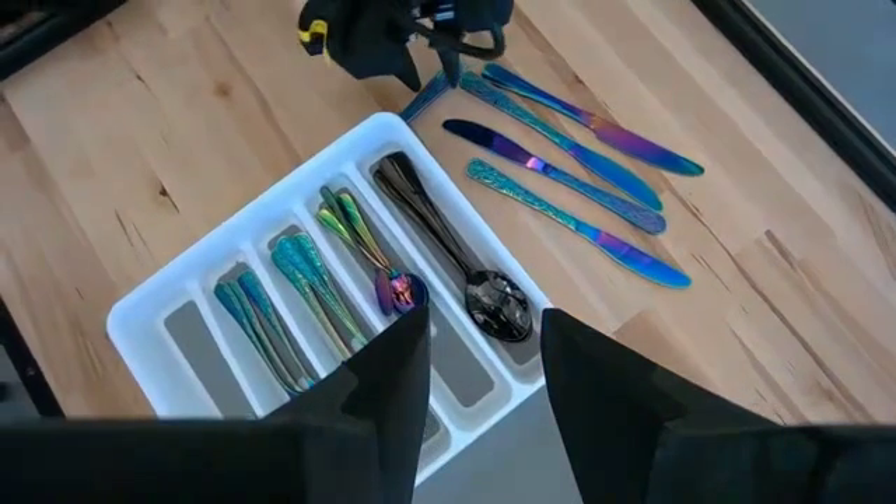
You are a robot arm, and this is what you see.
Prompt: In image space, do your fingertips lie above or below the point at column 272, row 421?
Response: In the 2D image, the fingertips are above the point at column 272, row 421.

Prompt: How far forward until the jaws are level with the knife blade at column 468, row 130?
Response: I'd say 14.0 in.

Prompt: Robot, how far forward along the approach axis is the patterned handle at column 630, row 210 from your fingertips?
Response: Approximately 12.2 in.

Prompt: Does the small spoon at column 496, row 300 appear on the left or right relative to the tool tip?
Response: Easy: right.

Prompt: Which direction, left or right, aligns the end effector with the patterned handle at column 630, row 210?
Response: Right, that's it.

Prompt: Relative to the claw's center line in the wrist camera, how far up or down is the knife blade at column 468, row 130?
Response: Nudge it 0.3 in up.

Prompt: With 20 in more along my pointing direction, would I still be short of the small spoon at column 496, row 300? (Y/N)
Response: N.

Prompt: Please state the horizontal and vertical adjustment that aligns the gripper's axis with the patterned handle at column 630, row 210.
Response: Shift 6.3 in right and 2.3 in down.

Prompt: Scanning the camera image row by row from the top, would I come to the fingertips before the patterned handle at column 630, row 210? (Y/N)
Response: N.

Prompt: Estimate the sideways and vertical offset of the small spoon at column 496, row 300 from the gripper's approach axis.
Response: The gripper should go 1.3 in right and 4.8 in down.

